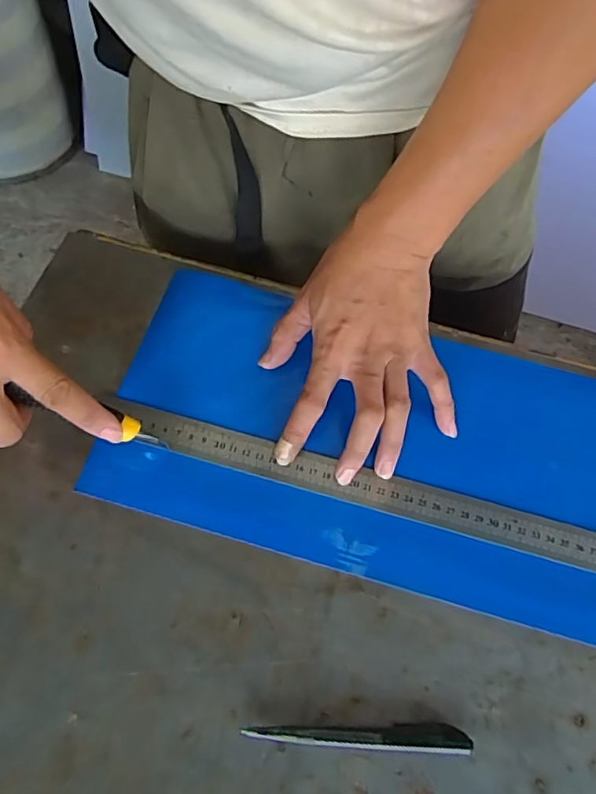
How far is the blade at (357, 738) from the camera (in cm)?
31.3
